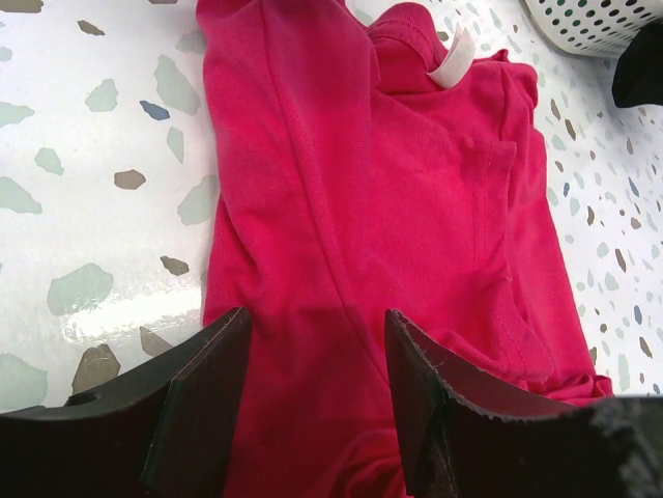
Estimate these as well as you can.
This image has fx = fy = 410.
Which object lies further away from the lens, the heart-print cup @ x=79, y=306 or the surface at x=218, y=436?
Heart-print cup not visible.

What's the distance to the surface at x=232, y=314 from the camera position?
5.3 inches.

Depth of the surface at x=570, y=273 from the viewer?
11.3 inches.

